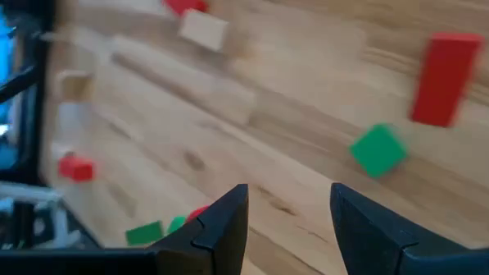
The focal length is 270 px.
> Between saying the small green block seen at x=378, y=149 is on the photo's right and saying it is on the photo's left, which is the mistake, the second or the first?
the second
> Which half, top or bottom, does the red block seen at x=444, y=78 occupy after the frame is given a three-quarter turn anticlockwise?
bottom
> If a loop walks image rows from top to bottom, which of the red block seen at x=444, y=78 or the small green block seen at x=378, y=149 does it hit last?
the small green block
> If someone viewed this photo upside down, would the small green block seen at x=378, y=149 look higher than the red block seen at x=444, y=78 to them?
yes
